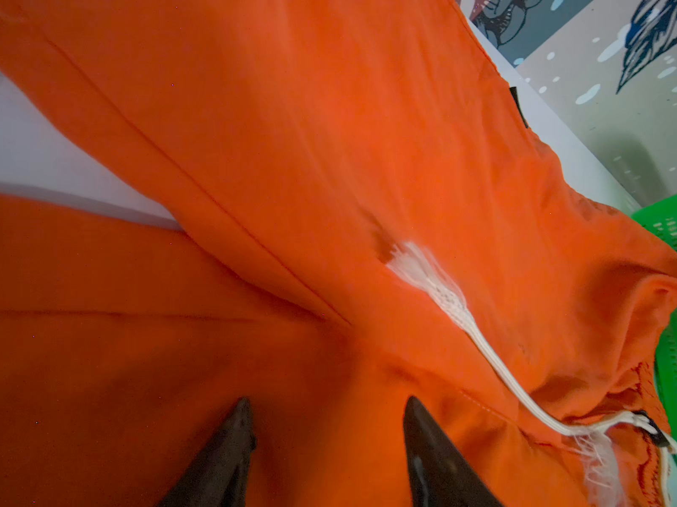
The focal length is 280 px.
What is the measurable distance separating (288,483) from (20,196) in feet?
0.376

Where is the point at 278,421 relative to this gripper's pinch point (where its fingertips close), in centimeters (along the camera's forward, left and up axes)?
(0.3, 1.6, -0.5)

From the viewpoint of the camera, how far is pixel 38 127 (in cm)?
8.1

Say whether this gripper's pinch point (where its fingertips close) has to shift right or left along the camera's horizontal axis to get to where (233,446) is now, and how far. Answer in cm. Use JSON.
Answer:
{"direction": "left", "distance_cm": 2.3}

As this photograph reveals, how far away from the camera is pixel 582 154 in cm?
39.0

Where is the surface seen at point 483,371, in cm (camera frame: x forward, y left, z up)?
(17.1, -8.4, -6.4)

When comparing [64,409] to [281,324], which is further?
[281,324]

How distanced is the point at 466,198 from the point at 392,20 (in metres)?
0.125

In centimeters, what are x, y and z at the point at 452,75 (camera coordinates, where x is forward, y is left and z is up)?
(23.5, -9.3, 13.7)

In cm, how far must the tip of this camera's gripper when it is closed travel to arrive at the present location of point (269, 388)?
2.0

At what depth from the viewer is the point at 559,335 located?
0.244 metres

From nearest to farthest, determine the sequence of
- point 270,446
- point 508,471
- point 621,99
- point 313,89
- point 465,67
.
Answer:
point 270,446 < point 313,89 < point 508,471 < point 465,67 < point 621,99

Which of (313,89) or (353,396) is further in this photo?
(313,89)

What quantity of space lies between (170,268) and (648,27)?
51.7 centimetres

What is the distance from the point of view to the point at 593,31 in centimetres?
32.9

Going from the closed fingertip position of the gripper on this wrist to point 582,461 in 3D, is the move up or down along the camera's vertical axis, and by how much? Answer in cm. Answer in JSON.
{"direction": "down", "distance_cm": 8.9}

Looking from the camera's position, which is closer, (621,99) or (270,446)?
(270,446)

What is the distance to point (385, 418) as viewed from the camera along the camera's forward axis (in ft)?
0.391

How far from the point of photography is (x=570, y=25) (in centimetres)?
32.4

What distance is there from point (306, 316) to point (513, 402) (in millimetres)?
150

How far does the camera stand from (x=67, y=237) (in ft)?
0.257

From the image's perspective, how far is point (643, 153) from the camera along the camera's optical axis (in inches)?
18.69

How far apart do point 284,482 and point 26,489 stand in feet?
0.218

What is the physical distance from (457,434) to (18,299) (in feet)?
0.594

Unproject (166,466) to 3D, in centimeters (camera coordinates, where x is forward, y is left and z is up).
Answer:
(8.0, 4.9, -5.7)

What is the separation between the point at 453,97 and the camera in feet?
0.742

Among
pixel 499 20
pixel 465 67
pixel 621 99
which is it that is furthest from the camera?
pixel 621 99
